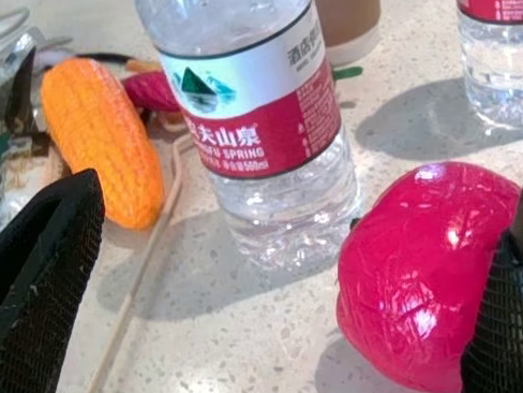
> Is a right pan the correct fix for the red foil-wrapped ball being off-centre?
A) yes B) no
A
> Suppose you tipped the photo onto its side so its top edge faced right. Which of the orange corn toy or the red foil-wrapped ball would sit nearer the right edge?
A) the red foil-wrapped ball B) the orange corn toy
B
> If the robot turned its wrist camera as little as possible so that the orange corn toy just slipped out of view, would it turn right or left?
A) left B) right
B
> If a portrait-mode effect kept the foreground crisp and blurred the background, which of the red foil-wrapped ball or the orange corn toy would end up blurrier?
A) the red foil-wrapped ball B) the orange corn toy
B
> Counting the orange corn toy and the red foil-wrapped ball, how many lie further right in the image than the red foil-wrapped ball: none or one?
A) none B) one
A
> In a camera coordinate system whose z axis points into the scene, would the orange corn toy sit at a lower z than the red foil-wrapped ball?
A) yes B) no
B
